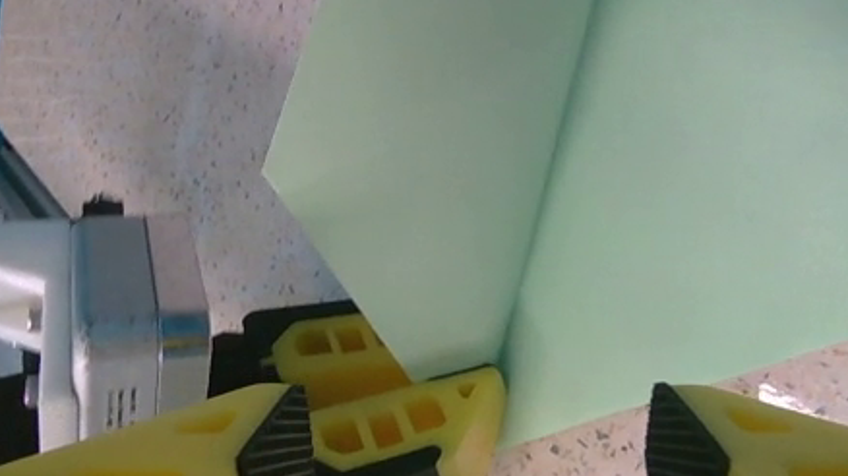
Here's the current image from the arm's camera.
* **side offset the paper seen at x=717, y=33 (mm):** right 58
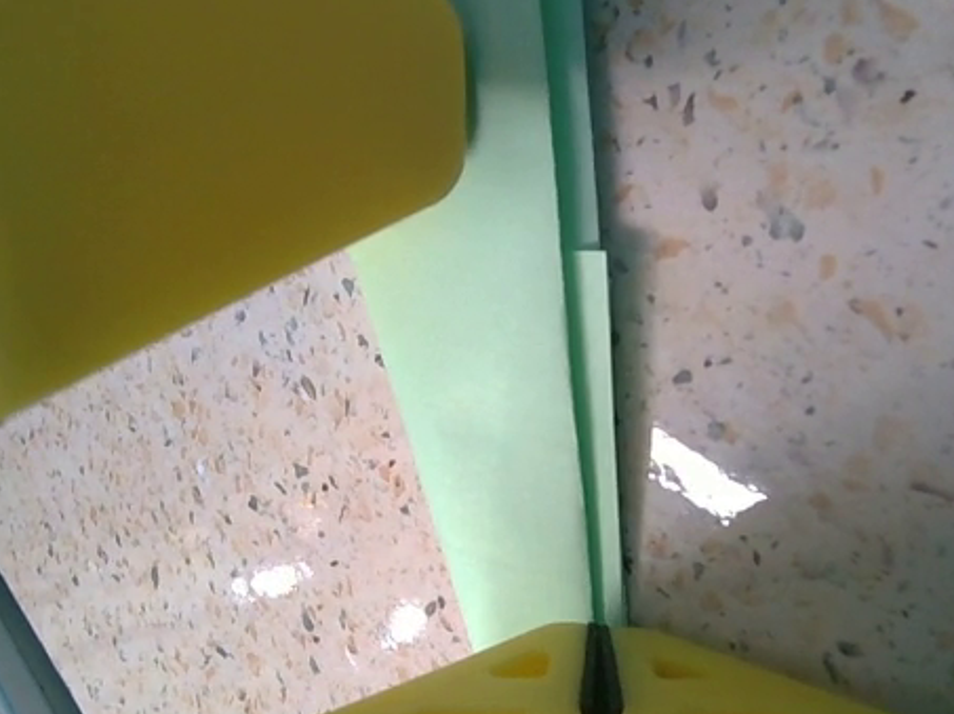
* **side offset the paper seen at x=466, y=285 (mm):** left 16
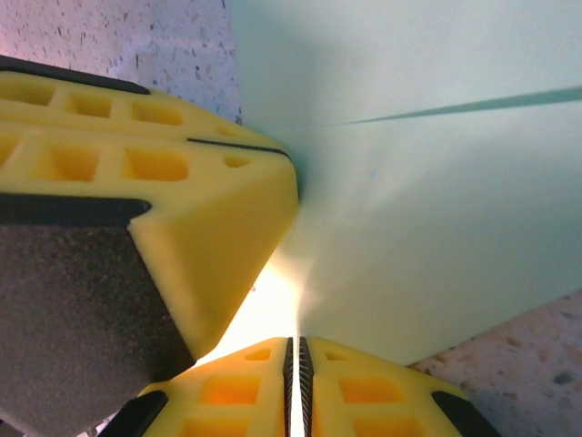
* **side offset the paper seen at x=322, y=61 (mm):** right 5
